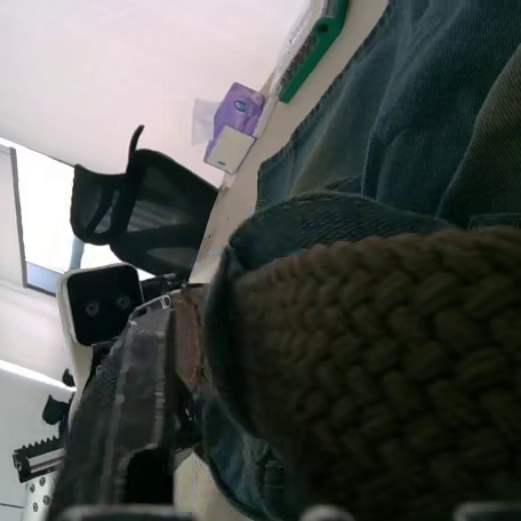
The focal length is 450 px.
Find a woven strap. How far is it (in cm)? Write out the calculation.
Position in the image: (395, 357)
Opposite edges: (390, 239), (414, 514)
Size in pixels = sqrt((414 - 390)^2 + (514 - 239)^2) = 276 px
Physical size: about 4.0 cm
Depth = focal length * physical size / size in pixels = 450 * 4.0 / 276 = 6.5 cm
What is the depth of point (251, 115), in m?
0.76
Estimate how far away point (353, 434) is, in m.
0.07
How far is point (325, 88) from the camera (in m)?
0.47
